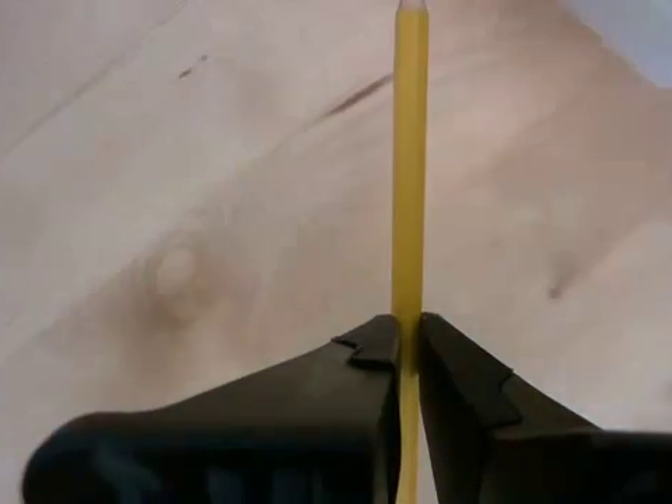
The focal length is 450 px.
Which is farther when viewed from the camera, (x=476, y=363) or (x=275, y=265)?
(x=275, y=265)

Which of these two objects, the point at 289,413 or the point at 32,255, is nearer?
the point at 289,413

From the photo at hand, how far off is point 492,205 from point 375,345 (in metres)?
0.083

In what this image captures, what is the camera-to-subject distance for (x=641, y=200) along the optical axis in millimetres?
152

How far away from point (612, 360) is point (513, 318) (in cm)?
3.8

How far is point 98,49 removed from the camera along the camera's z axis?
134 mm

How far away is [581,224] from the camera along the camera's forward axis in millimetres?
149

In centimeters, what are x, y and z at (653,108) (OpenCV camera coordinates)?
(11.0, -5.0, 15.4)

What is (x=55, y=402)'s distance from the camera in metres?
0.127

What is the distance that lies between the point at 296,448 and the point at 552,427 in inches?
1.58

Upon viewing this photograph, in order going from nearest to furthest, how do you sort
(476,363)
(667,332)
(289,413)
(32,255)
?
(289,413), (476,363), (32,255), (667,332)

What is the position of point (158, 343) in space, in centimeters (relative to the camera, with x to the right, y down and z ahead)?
(-5.1, 2.7, 13.1)

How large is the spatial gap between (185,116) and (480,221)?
9.7 cm

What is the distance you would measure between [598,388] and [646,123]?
92 mm

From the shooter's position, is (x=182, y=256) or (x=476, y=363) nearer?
(x=476, y=363)

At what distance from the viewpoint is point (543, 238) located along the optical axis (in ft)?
0.482

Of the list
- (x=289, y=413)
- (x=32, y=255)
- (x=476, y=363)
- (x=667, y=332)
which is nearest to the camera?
(x=289, y=413)

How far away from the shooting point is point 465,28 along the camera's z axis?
0.484 feet

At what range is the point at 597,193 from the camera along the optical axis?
150mm

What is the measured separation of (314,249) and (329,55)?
61 millimetres

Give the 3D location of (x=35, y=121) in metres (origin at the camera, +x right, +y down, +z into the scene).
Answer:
(-0.086, -0.038, 0.131)

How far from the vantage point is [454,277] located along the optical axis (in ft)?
0.468

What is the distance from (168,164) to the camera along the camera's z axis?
0.135 m
